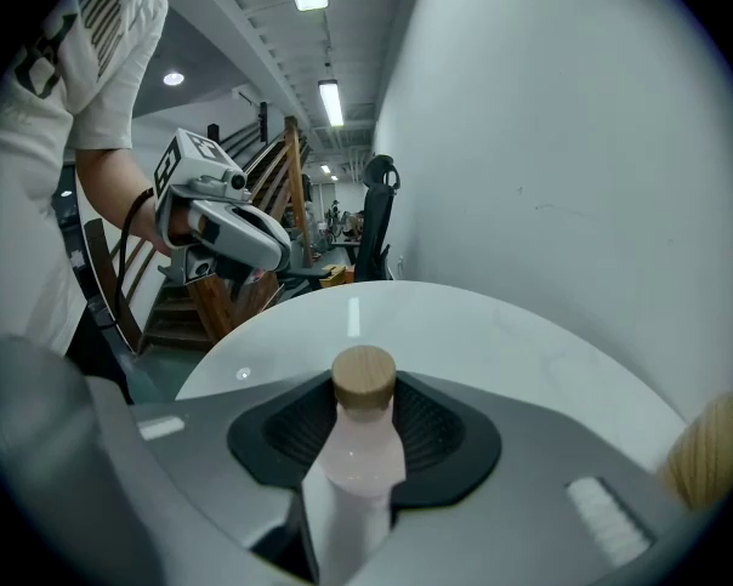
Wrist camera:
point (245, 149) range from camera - 2.812 m
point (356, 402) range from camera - 0.086 m
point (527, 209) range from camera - 0.306 m
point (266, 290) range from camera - 1.731 m
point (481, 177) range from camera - 0.442 m
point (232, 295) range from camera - 1.207 m
